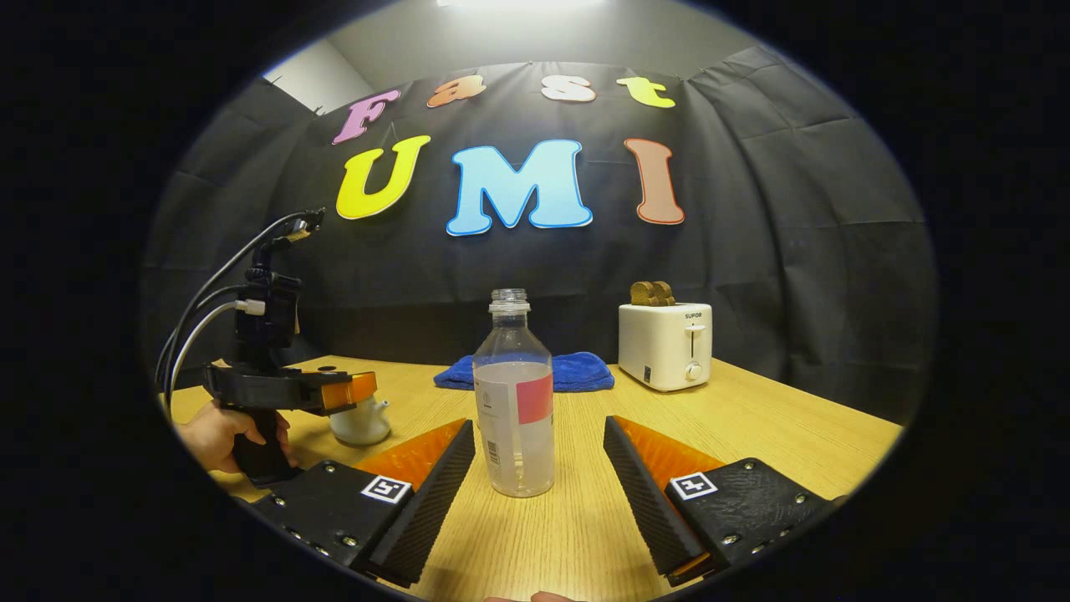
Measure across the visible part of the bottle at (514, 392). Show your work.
True size: about 5.3 cm
Opposite edges: (475, 396), (552, 390)
Size in pixels = sqrt((552 - 475)^2 + (396 - 390)^2) = 77 px
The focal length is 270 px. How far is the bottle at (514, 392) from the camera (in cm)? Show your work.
Depth = focal length * true size / size in pixels = 270 * 5.3 / 77 = 18.6 cm
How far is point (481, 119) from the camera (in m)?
0.589
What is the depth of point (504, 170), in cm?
58.5
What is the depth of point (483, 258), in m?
0.597
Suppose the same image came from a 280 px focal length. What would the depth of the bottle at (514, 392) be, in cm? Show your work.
Depth = focal length * true size / size in pixels = 280 * 5.3 / 77 = 19.3 cm
